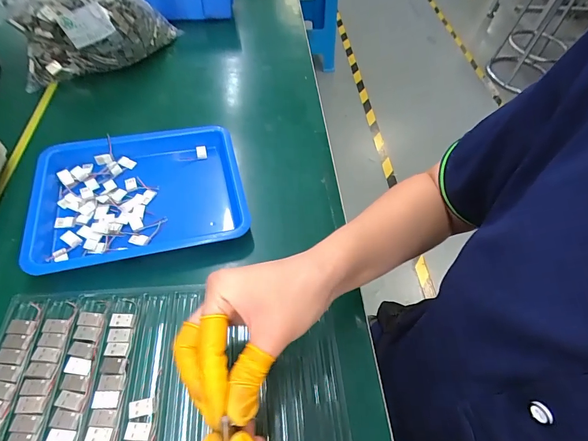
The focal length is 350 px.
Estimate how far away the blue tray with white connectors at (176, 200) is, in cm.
38.7
